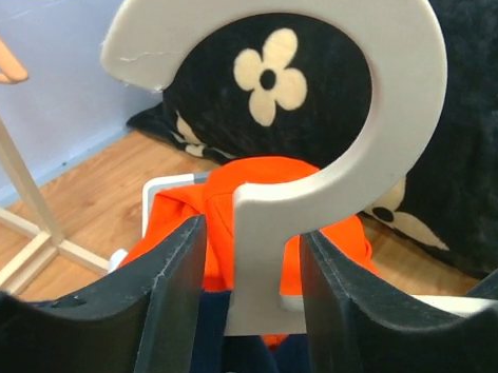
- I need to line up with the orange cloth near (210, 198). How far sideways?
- Around 4.2 cm to the left.
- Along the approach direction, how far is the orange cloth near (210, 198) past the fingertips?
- Roughly 14.8 cm.
